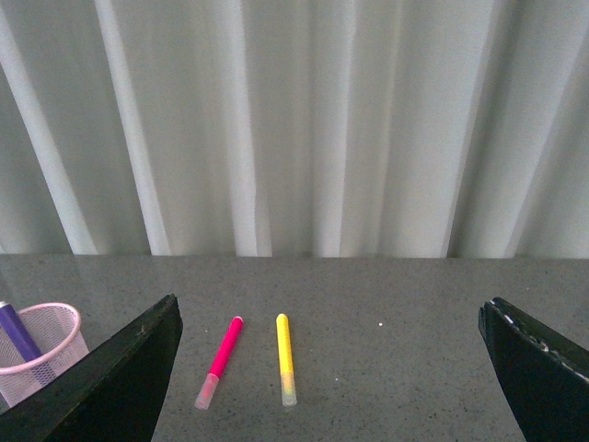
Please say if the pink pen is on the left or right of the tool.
left
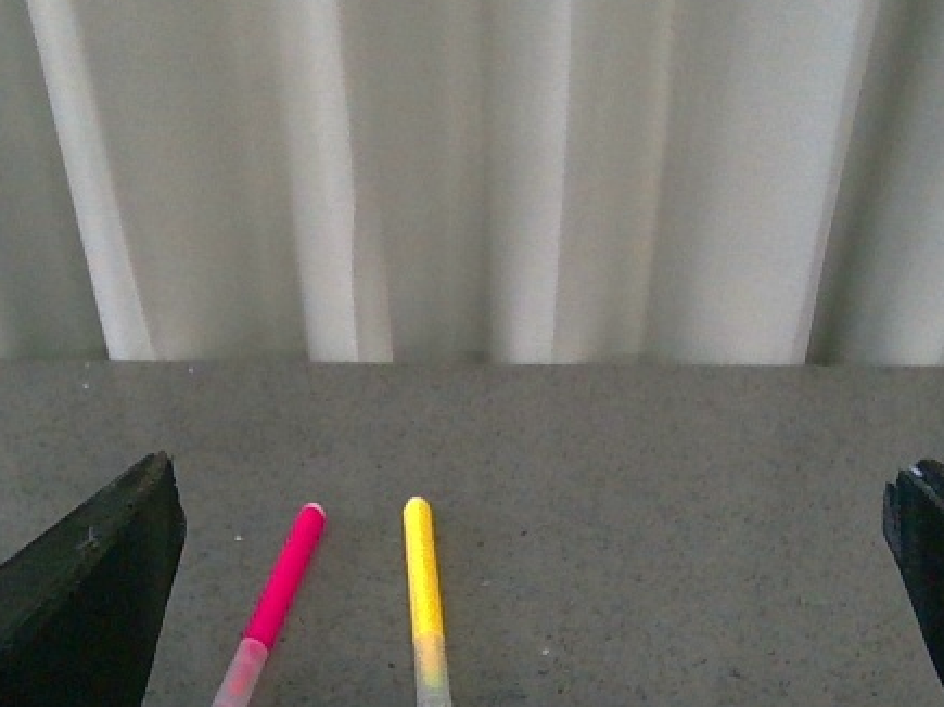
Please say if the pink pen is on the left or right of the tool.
left
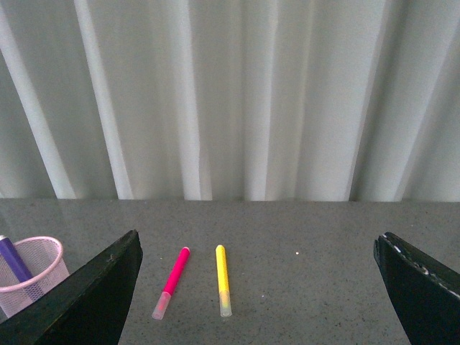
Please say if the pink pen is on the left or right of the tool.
left
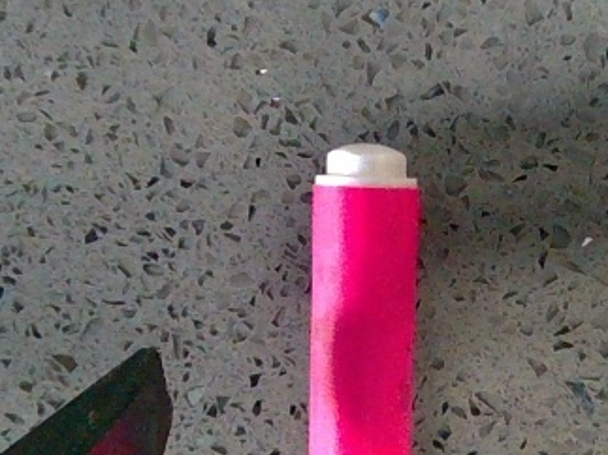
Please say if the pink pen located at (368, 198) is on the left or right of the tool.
left
